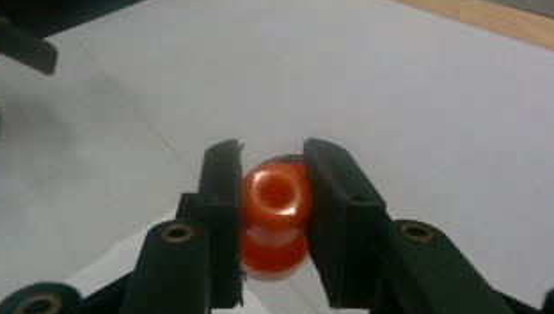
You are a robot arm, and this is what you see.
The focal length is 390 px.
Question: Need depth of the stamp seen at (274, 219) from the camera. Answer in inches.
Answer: Roughly 3.5 inches from the viewpoint.

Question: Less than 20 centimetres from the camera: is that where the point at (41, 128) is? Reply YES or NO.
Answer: NO

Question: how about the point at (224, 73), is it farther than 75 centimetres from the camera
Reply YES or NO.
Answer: NO

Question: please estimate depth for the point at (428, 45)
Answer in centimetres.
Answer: 36.2 centimetres or so.

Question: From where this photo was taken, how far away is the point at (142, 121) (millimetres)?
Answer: It's roughly 312 millimetres from the lens.

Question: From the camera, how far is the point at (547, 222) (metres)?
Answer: That's 0.225 metres.

